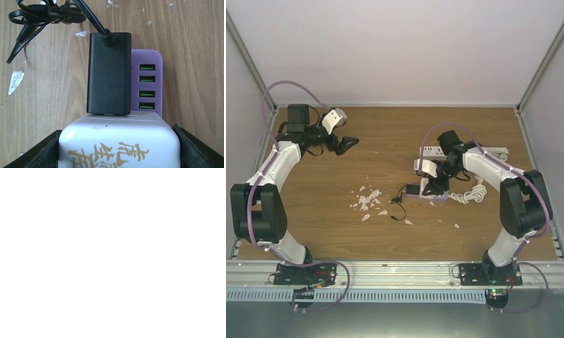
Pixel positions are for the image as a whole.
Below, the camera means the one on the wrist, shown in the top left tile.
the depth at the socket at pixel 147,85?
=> approximately 136 millimeters
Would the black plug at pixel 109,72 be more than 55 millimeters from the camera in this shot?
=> yes
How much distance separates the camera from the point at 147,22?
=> approximately 169 millimeters
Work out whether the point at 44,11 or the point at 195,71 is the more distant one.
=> the point at 195,71
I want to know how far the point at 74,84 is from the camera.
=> approximately 173 millimeters
